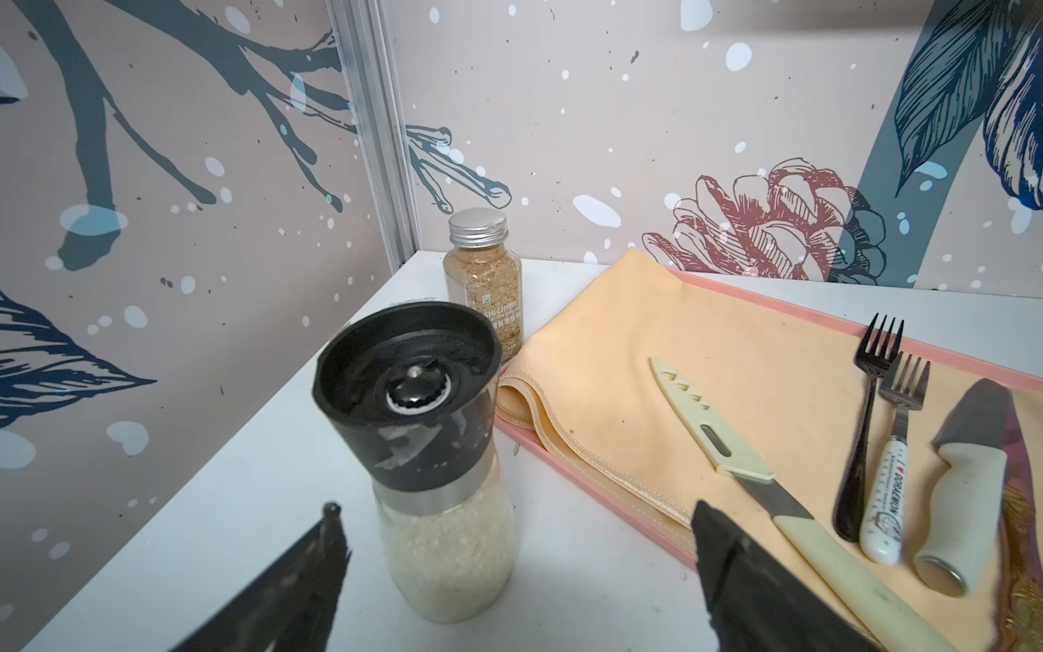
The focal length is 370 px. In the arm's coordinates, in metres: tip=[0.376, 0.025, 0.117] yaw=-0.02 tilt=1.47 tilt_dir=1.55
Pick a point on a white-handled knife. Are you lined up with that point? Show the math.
White-handled knife: pixel (903, 632)
Going straight down, the gripper lands: below the image
Error right in the image ≈ 0.156 m
Error up in the image ≈ 0.007 m
Image right, in the arm's axes = (cos(yaw), sin(yaw)) = (cos(-0.02), sin(-0.02)) = (1.000, -0.020)
Image up, in the arm's axes = (-sin(yaw), cos(yaw)) = (0.020, 1.000)
Move = error right × image right + error up × image up = 0.156 × (1.000, -0.020) + 0.007 × (0.020, 1.000) = (0.156, 0.004) m
Target = tip + move = (0.376, 0.025) + (0.156, 0.004) = (0.532, 0.029) m
Distance to move = √(0.156² + 0.004²) = 0.156 m
Lined up (within 0.02 m)? 0.156 ≥ 0.02, so no
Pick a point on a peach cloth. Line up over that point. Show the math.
Peach cloth: pixel (773, 368)
Going straight down, the gripper lands: below the image
Error right in the image ≈ 0.200 m
Error up in the image ≈ 0.170 m
Image right, in the arm's axes = (cos(yaw), sin(yaw)) = (cos(-0.02), sin(-0.02)) = (1.000, -0.020)
Image up, in the arm's axes = (-sin(yaw), cos(yaw)) = (0.020, 1.000)
Move = error right × image right + error up × image up = 0.200 × (1.000, -0.020) + 0.170 × (0.020, 1.000) = (0.203, 0.166) m
Target = tip + move = (0.376, 0.025) + (0.203, 0.166) = (0.579, 0.191) m
Distance to move = √(0.203² + 0.166²) = 0.262 m
Lined up before moving (within 0.02 m)? 0.262 ≥ 0.02, so no
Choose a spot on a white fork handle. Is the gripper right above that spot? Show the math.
White fork handle: pixel (881, 531)
Going straight down, the gripper lands: below the image
Error right in the image ≈ 0.178 m
Error up in the image ≈ 0.045 m
Image right, in the arm's axes = (cos(yaw), sin(yaw)) = (cos(-0.02), sin(-0.02)) = (1.000, -0.020)
Image up, in the arm's axes = (-sin(yaw), cos(yaw)) = (0.020, 1.000)
Move = error right × image right + error up × image up = 0.178 × (1.000, -0.020) + 0.045 × (0.020, 1.000) = (0.179, 0.041) m
Target = tip + move = (0.376, 0.025) + (0.179, 0.041) = (0.555, 0.066) m
Distance to move = √(0.179² + 0.041²) = 0.184 m
Lined up (within 0.02 m)? 0.184 ≥ 0.02, so no
